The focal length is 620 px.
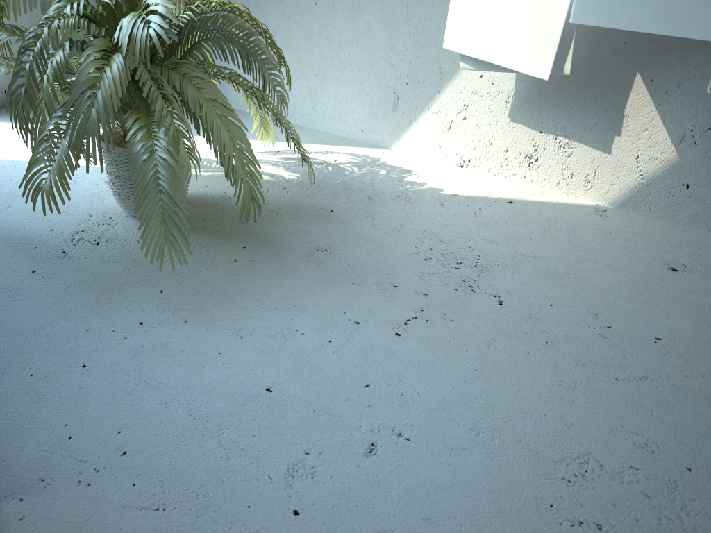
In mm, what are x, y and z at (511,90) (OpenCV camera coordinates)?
(592, -668, 2337)

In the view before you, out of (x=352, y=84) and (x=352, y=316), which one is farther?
(x=352, y=84)

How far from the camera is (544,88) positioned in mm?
2264

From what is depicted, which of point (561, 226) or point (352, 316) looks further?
point (561, 226)

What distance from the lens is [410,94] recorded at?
8.49 ft

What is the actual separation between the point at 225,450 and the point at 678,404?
1037mm

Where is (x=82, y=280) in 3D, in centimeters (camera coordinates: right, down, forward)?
(-81, 4, 182)

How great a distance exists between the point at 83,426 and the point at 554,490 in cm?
100

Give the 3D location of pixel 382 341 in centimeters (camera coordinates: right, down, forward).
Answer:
(7, 20, 161)

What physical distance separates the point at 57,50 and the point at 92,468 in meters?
1.19

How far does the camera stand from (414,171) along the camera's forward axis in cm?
256

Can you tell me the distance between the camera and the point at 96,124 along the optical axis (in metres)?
1.61

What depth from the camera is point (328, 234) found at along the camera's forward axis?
2.09m

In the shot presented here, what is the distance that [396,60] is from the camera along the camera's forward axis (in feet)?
8.39

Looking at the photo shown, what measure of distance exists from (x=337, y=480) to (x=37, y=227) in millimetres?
1456

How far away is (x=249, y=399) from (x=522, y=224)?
47.9 inches

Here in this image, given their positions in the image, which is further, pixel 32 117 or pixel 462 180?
pixel 462 180

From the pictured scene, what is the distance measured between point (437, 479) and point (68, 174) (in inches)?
46.9

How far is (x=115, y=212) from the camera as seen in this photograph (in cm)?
219

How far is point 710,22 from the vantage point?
5.12 feet

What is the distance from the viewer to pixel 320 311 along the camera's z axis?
172 centimetres

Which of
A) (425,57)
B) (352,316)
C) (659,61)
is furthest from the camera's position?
(425,57)

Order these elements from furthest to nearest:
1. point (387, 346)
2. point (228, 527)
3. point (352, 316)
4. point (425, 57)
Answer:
point (425, 57) → point (352, 316) → point (387, 346) → point (228, 527)
